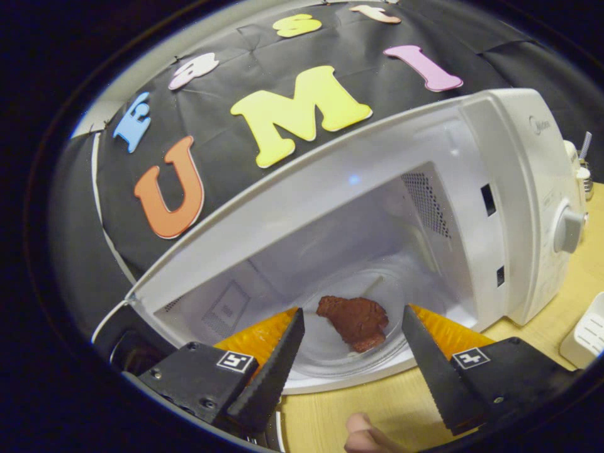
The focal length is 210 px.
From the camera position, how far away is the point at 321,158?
9.7 centimetres

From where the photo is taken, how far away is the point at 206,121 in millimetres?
511

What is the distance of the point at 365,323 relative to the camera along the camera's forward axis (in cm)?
21.9

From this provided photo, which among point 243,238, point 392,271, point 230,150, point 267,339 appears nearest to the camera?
point 267,339

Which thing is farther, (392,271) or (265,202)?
(392,271)

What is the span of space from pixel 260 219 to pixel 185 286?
0.095m

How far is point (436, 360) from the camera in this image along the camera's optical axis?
5.8cm

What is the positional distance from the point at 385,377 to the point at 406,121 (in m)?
0.282

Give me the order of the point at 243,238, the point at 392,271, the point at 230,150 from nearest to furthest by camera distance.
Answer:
the point at 243,238 < the point at 392,271 < the point at 230,150

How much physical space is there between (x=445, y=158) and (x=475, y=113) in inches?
1.58

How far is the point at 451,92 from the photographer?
38.8 cm

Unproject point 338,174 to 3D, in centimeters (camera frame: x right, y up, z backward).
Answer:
(1.8, 3.0, -10.0)

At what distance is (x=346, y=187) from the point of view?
0.335ft

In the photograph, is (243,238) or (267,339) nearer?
(267,339)

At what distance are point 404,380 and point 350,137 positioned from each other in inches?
10.63

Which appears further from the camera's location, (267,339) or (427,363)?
(267,339)

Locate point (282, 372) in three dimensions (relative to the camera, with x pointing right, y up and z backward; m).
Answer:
(-0.016, -0.086, -0.080)

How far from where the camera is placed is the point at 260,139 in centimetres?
51.9

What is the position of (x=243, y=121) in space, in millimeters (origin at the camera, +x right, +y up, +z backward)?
(-194, 351, -513)

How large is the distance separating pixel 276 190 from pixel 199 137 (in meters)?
0.613

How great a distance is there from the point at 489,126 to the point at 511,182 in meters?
0.040

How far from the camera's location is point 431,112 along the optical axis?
77 mm

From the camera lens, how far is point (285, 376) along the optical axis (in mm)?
83
